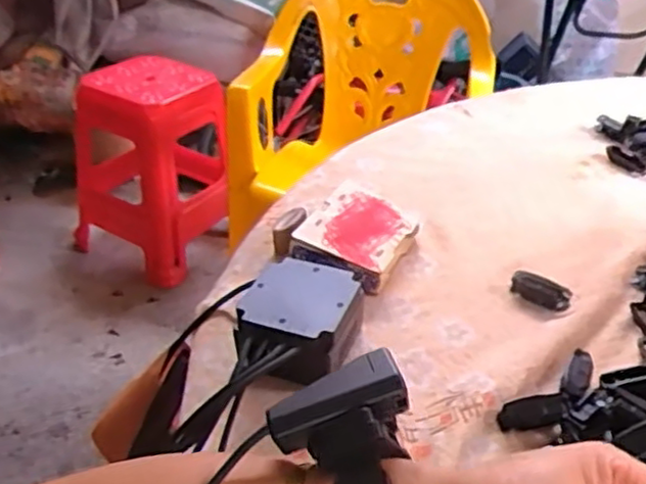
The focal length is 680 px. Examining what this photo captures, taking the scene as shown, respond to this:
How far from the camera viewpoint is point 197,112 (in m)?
1.747

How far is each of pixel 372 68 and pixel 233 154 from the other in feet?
1.549

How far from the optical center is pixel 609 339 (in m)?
0.531

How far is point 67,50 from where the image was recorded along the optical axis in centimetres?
231.5

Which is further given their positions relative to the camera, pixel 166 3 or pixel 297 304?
pixel 166 3

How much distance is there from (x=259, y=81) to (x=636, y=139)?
3.010 feet

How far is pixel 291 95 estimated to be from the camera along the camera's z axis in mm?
2334

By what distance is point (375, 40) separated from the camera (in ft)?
5.591

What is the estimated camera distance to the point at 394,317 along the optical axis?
0.546 meters

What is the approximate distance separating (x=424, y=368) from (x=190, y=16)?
82.87 inches

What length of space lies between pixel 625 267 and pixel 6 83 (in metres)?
2.254

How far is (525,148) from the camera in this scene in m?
0.806

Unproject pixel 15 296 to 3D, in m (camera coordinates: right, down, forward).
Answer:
(-0.812, 0.145, 1.795)

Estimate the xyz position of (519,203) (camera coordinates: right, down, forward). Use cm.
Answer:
(20.3, -3.9, 69.9)

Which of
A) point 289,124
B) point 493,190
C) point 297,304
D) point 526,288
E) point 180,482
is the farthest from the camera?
point 289,124

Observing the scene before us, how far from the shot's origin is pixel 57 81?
91.02 inches

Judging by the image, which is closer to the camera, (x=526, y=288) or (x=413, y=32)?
(x=526, y=288)

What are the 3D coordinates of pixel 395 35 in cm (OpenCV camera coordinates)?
(18.0, -51.6, 169.1)

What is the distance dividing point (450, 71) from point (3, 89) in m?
1.512

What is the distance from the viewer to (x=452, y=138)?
82.2 cm

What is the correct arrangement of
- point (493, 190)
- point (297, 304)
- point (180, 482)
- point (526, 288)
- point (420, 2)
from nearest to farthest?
point (180, 482) → point (297, 304) → point (526, 288) → point (493, 190) → point (420, 2)

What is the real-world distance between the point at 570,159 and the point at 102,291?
1394 millimetres

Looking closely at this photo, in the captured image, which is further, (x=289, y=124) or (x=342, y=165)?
(x=289, y=124)
